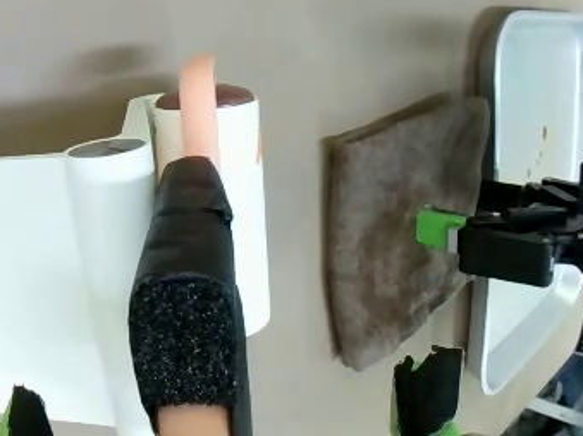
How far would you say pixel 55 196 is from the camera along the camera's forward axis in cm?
18.3

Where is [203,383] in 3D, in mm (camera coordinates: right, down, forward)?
(-17, 33, 120)

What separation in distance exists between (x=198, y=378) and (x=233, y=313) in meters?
0.01

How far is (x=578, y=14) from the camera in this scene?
62.5cm

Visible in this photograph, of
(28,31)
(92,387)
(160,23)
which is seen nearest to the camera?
(92,387)

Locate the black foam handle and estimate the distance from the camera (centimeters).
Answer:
(184,340), 11.6 centimeters

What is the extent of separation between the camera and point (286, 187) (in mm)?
352

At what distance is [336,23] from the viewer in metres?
0.36

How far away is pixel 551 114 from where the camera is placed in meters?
0.65

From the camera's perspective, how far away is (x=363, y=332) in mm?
413

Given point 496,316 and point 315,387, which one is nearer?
point 315,387

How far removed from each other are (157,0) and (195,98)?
10.8 centimetres

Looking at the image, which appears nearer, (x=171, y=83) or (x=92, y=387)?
(x=92, y=387)

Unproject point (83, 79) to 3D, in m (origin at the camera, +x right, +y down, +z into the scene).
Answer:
(-0.087, -0.059, 0.248)

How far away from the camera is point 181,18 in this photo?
0.913 feet

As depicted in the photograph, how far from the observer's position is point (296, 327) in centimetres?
38.2

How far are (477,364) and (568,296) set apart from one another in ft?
0.89

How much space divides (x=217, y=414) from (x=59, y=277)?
0.307ft
